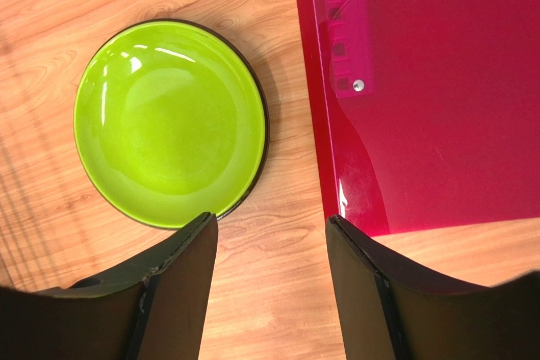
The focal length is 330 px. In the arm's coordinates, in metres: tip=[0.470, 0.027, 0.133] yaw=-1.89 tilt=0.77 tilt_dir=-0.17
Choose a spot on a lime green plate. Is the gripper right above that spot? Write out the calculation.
Lime green plate: at (171, 113)
Spot straight below the gripper: (292, 186)
Error right in the picture ≈ -0.095 m
Error up in the picture ≈ 0.058 m
Picture right, in the arm's axes = (cos(yaw), sin(yaw)) = (cos(-1.89), sin(-1.89)) = (-0.314, -0.949)
Picture up, in the arm's axes = (-sin(yaw), cos(yaw)) = (0.949, -0.314)
Move = error right × picture right + error up × picture up = -0.095 × (-0.314, -0.949) + 0.058 × (0.949, -0.314) = (0.085, 0.072) m
Goal = tip + move = (0.470, 0.027) + (0.085, 0.072) = (0.555, 0.099) m
Distance to move = √(0.085² + 0.072²) = 0.111 m
Lined up (within 0.02 m)? 0.111 ≥ 0.02, so no
